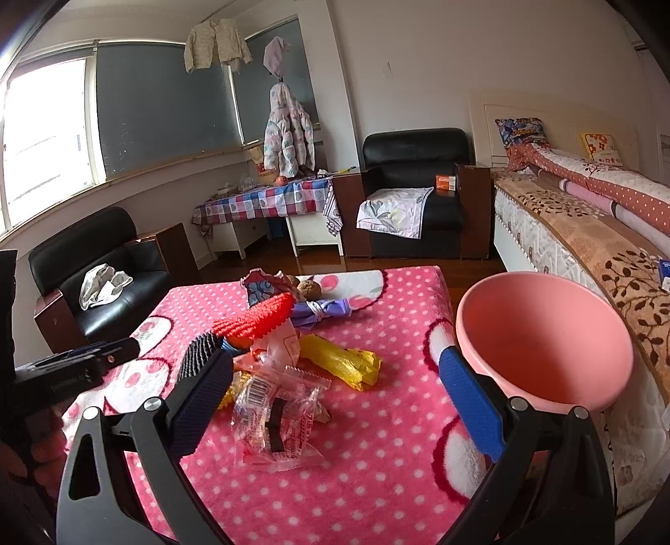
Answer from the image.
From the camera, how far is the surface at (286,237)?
Approximately 90.6 inches
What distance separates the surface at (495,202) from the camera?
Approximately 45.5 inches
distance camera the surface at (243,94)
Approximately 81.5 inches
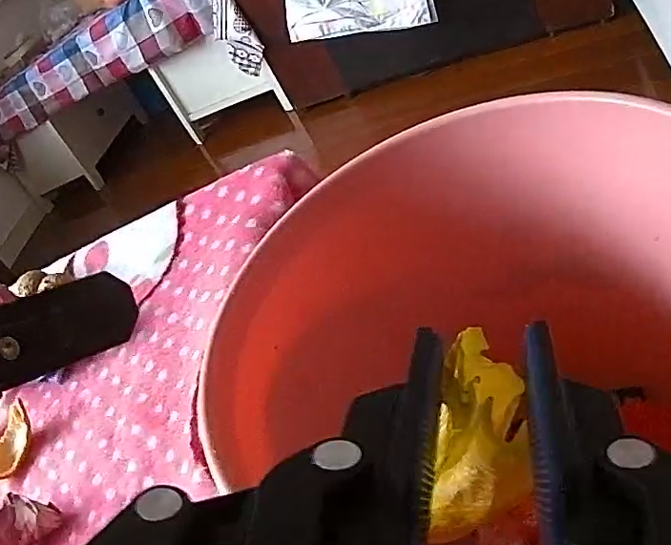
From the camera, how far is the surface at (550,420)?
Approximately 3.4 inches
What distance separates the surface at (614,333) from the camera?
Approximately 12.3 inches
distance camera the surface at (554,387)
Approximately 3.7 inches
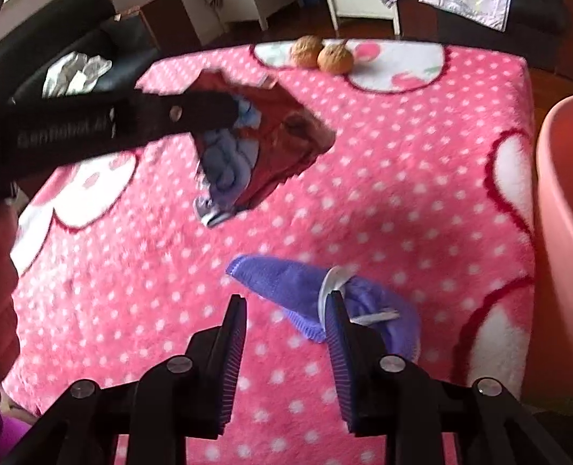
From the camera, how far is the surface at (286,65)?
Approximately 13.3 inches
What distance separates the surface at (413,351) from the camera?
Approximately 5.3 inches
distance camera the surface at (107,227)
Approximately 10.5 inches
